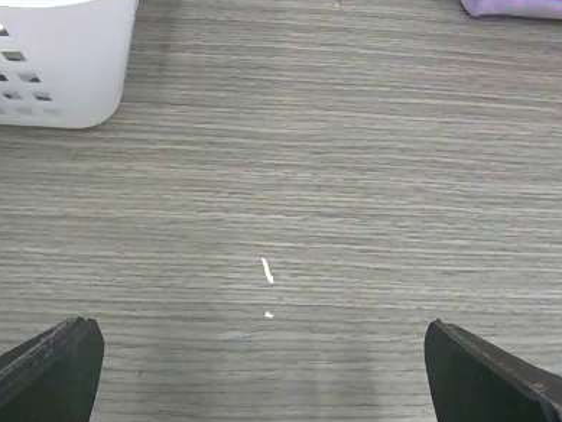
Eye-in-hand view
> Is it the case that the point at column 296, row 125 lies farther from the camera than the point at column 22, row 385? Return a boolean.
true
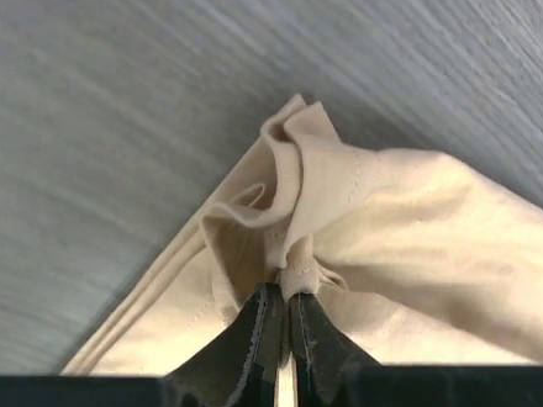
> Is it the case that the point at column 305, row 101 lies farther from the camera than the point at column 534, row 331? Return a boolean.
false
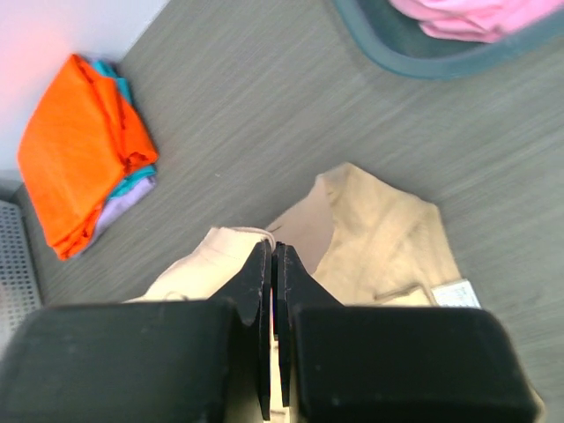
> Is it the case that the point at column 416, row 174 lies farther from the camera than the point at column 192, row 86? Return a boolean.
false
